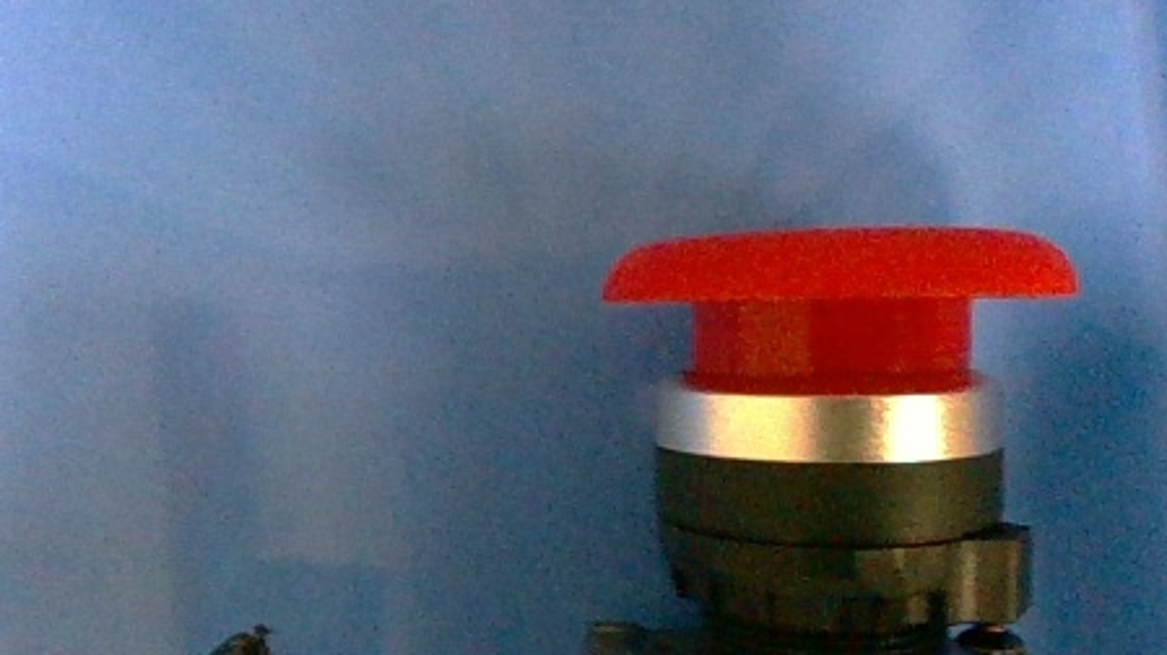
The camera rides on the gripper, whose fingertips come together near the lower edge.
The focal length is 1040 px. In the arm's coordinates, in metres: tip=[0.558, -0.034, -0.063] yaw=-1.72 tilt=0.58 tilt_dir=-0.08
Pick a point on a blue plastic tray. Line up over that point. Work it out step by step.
Blue plastic tray: pixel (211, 175)
Where the gripper would land: (609, 641)
Offset right in the picture ≈ -0.046 m
Offset up in the picture ≈ 0.050 m
Picture right, in the arm's axes = (cos(yaw), sin(yaw)) = (cos(-1.72), sin(-1.72)) = (-0.149, -0.989)
Picture up, in the arm's axes = (-sin(yaw), cos(yaw)) = (0.989, -0.149)
Move = offset right · picture right + offset up · picture up = -0.046 · (-0.149, -0.989) + 0.050 · (0.989, -0.149) = (0.056, 0.038) m
Goal = tip + move = (0.558, -0.034) + (0.056, 0.038) = (0.614, 0.004) m
Length of the move = √(0.056² + 0.038²) = 0.068 m
Lined up before the move (within 0.02 m)? 0.068 ≥ 0.02, so no
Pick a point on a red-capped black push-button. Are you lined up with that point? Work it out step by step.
Red-capped black push-button: pixel (833, 567)
Where the gripper would land: (609, 641)
Offset right in the picture ≈ 0.015 m
Offset up in the picture ≈ 0.009 m
Picture right, in the arm's axes = (cos(yaw), sin(yaw)) = (cos(-1.72), sin(-1.72)) = (-0.149, -0.989)
Picture up, in the arm's axes = (-sin(yaw), cos(yaw)) = (0.989, -0.149)
Move = offset right · picture right + offset up · picture up = 0.015 · (-0.149, -0.989) + 0.009 · (0.989, -0.149) = (0.007, -0.016) m
Goal = tip + move = (0.558, -0.034) + (0.007, -0.016) = (0.565, -0.050) m
Length of the move = √(0.007² + (-0.016)²) = 0.017 m
Lined up (within 0.02 m)? 0.017 < 0.02, so yes
